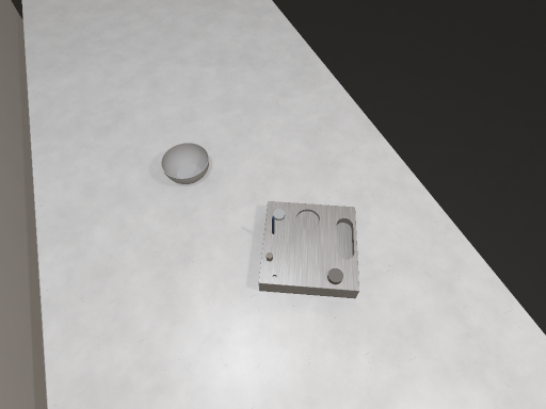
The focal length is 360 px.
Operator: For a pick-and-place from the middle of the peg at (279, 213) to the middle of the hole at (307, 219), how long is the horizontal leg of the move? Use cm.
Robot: 5.5 cm.
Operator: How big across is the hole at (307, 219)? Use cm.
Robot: 4.5 cm.
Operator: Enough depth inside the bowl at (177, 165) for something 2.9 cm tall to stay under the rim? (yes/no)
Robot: Yes.
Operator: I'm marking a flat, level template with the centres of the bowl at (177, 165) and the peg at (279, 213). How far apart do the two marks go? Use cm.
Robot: 23.1 cm.
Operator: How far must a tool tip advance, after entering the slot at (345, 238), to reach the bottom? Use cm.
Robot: 1.6 cm.
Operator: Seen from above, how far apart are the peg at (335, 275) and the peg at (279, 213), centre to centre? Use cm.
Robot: 15.5 cm.
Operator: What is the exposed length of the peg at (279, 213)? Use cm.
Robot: 0.6 cm.
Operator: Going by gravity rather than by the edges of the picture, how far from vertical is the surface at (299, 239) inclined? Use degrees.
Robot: 90°.
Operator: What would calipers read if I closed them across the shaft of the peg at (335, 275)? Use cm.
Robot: 2.6 cm.
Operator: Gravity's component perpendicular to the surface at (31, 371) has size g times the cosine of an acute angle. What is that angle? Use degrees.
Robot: 90°.
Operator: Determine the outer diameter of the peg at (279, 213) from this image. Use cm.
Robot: 2.3 cm.
